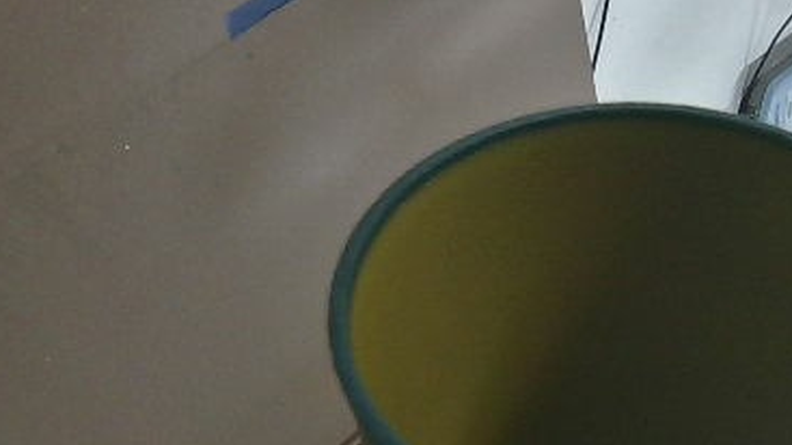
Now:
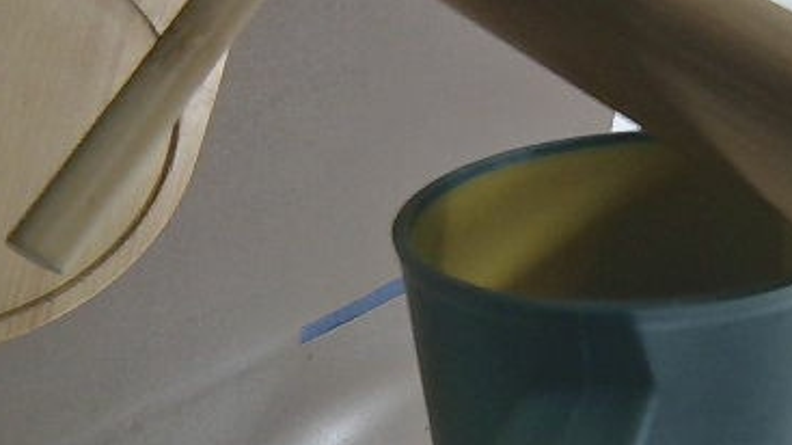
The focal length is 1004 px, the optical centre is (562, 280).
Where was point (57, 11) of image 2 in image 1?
out of view
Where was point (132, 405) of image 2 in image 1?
[46, 119]
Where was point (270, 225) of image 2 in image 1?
out of view
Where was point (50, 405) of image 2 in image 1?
out of view
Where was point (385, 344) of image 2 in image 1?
[345, 39]
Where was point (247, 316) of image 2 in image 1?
out of view
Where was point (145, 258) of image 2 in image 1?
out of view
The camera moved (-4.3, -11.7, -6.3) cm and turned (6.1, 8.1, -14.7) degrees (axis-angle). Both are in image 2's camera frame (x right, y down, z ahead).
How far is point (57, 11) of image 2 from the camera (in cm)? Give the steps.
In image 1: out of view, so can't triangulate
Depth by eye: about 27.5 cm
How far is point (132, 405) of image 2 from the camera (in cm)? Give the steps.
In image 1: (46, 119)
Lens distortion: small
With the camera's turn undone = (46, 119) rotated by (-6.1, -8.1, 14.7) degrees = (-85, 65)
Shift in y = 65 - 405 = -340 px
Pixels from centre = 65 - 280 = -215 px
Depth = (focal length * move down - pixels from centre * move ahead) / shift = (1004 * (-11.7) - (-215) * (-6.3)) / (-340) = (-11746.8 - 1354.5) / (-340) = -13101.3 / (-340) = 38.5 cm
